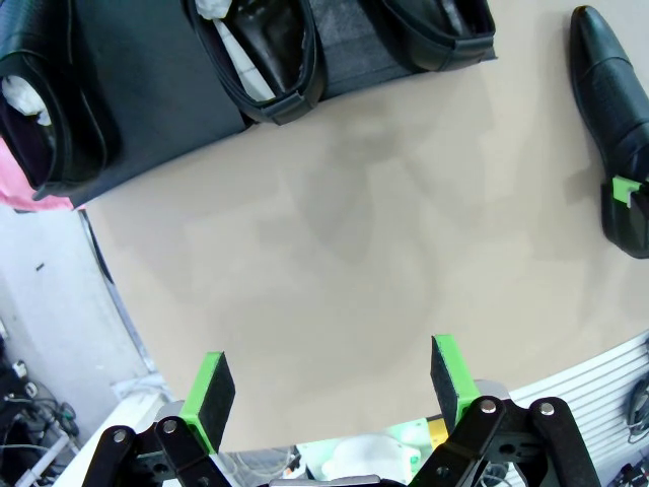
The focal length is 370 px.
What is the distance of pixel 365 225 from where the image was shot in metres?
0.368

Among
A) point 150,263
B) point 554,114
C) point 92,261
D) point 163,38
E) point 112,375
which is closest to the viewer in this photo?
point 163,38

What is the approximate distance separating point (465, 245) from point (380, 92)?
0.176 metres

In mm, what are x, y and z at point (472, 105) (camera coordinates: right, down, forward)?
(142, -143, 326)

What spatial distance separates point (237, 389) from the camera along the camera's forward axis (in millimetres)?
438

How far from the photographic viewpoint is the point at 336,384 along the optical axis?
42.3 centimetres

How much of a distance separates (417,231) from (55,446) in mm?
2628

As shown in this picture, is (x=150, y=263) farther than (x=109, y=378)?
No

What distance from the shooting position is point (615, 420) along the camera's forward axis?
0.571m

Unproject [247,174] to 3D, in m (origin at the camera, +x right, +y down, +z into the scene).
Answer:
(-0.081, -0.077, 0.363)

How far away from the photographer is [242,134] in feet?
1.154

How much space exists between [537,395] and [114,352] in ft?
5.755

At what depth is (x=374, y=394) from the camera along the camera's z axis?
424 mm

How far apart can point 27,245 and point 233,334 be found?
1775 millimetres

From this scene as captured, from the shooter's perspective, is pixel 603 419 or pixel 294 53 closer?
pixel 294 53

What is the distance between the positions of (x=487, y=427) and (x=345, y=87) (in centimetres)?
26.3

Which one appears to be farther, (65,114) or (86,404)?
(86,404)

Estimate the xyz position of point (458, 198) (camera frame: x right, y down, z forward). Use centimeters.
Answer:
(13.2, -5.2, 35.3)

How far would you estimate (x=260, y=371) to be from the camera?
1.401 ft

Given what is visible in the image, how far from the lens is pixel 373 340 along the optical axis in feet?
1.324

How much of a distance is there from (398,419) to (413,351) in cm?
10.6

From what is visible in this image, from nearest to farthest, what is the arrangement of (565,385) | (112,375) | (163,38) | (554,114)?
1. (163,38)
2. (554,114)
3. (565,385)
4. (112,375)

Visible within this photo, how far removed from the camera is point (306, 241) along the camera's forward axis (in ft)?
1.240
